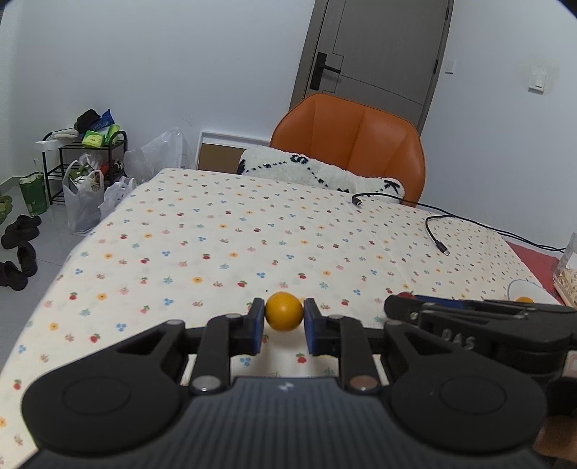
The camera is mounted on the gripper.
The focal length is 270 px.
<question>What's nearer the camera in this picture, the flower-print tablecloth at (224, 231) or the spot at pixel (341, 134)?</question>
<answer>the flower-print tablecloth at (224, 231)</answer>
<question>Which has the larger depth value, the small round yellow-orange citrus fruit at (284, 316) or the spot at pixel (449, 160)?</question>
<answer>the spot at pixel (449, 160)</answer>
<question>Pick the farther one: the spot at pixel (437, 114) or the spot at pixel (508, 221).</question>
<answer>the spot at pixel (437, 114)</answer>
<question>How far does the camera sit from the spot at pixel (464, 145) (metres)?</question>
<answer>about 1.147 m</answer>
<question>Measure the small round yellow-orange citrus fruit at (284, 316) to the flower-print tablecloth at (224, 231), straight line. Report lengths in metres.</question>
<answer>about 0.158 m</answer>
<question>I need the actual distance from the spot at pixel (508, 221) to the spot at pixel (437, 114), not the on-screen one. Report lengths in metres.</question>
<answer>about 0.878 m</answer>
